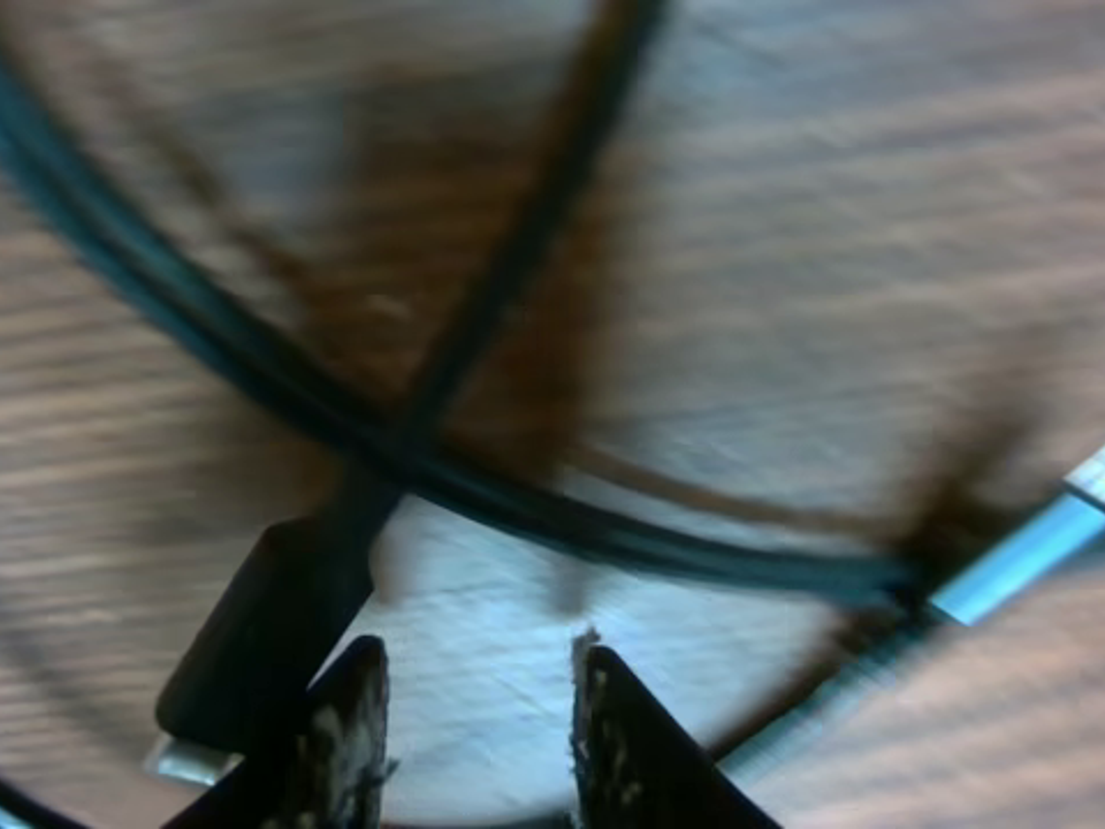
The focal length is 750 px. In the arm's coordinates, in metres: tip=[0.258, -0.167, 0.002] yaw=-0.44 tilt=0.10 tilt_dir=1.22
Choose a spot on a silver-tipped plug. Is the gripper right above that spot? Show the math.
Silver-tipped plug: pixel (1087, 512)
Where the gripper would land: (486, 622)
Gap right in the picture: about 0.079 m
Gap up in the picture: about 0.021 m
Picture right, in the arm's axes = (cos(yaw), sin(yaw)) = (cos(-0.44), sin(-0.44)) = (0.905, -0.426)
Picture up, in the arm's axes = (-sin(yaw), cos(yaw)) = (0.426, 0.905)
Move = gap right * picture right + gap up * picture up = 0.079 * (0.905, -0.426) + 0.021 * (0.426, 0.905) = (0.080, -0.015) m
Goal = tip + move = (0.258, -0.167) + (0.080, -0.015) = (0.338, -0.182) m
Distance to move = sqrt(0.080^2 + (-0.015)^2) = 0.081 m
Lined up (within 0.02 m)? 0.081 >= 0.02, so no
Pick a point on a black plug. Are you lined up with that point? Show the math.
Black plug: pixel (265, 634)
Where the gripper would land: (486, 622)
Gap right in the picture: about -0.026 m
Gap up in the picture: about 0.010 m
Picture right, in the arm's axes = (cos(yaw), sin(yaw)) = (cos(-0.44), sin(-0.44)) = (0.905, -0.426)
Picture up, in the arm's axes = (-sin(yaw), cos(yaw)) = (0.426, 0.905)
Move = gap right * picture right + gap up * picture up = -0.026 * (0.905, -0.426) + 0.010 * (0.426, 0.905) = (-0.019, 0.020) m
Goal = tip + move = (0.258, -0.167) + (-0.019, 0.020) = (0.239, -0.147) m
Distance to move = sqrt((-0.019)^2 + 0.020^2) = 0.028 m
Lined up (within 0.02 m)? 0.028 >= 0.02, so no
